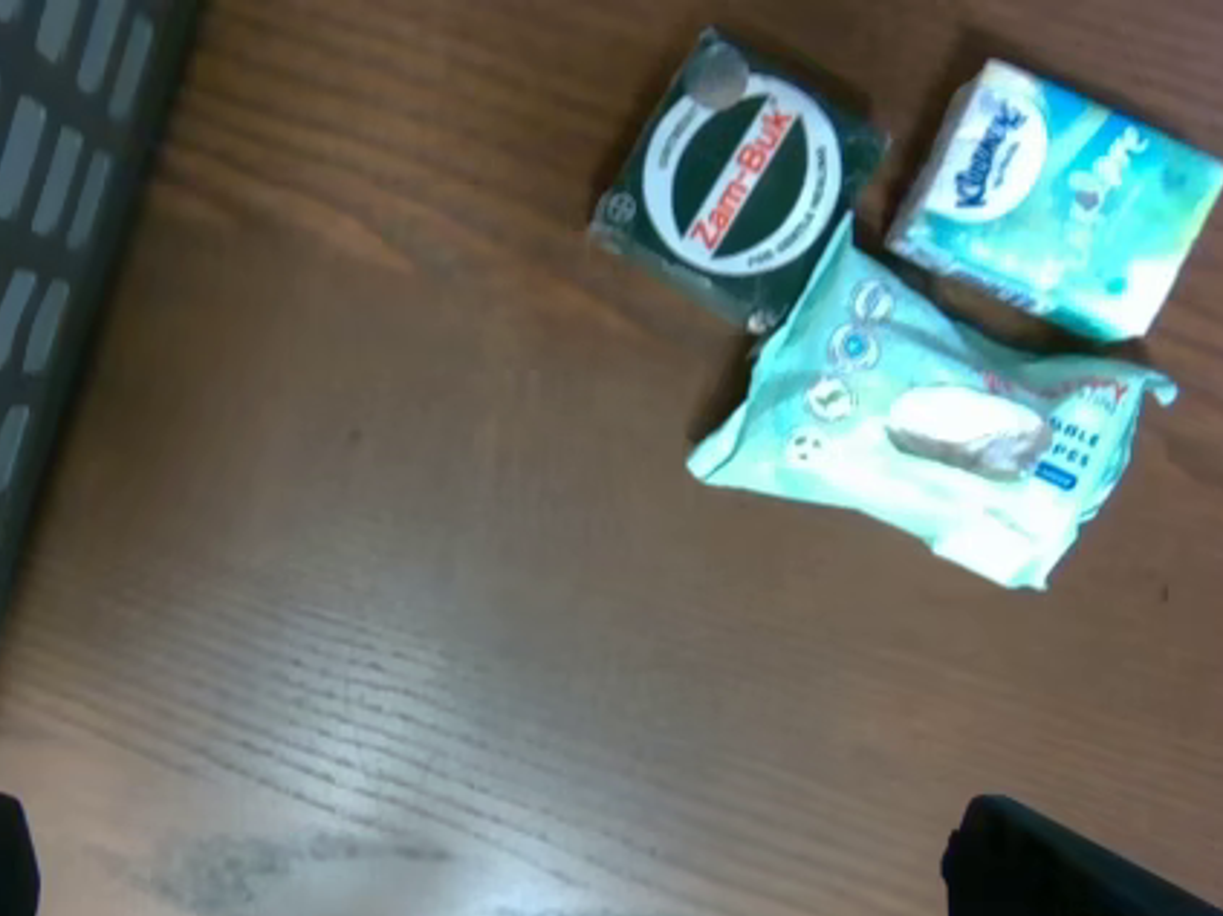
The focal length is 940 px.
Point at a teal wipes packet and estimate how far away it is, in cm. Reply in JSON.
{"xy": [938, 434], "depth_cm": 27.2}
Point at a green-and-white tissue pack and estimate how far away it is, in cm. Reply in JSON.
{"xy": [1056, 189], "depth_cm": 25.8}
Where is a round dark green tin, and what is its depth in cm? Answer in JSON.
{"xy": [741, 177], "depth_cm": 26.6}
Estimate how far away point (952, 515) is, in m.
0.273
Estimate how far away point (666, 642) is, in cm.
30.4
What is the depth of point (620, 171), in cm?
29.2
